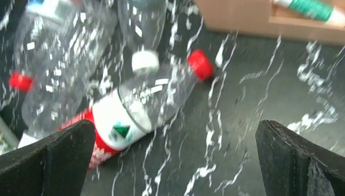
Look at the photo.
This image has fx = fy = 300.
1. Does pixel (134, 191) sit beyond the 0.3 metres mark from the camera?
Yes.
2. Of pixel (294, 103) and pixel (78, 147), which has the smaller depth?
Pixel (78, 147) is closest.
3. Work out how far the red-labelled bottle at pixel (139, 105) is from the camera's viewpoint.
0.33 metres from the camera.
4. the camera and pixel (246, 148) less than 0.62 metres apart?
Yes.
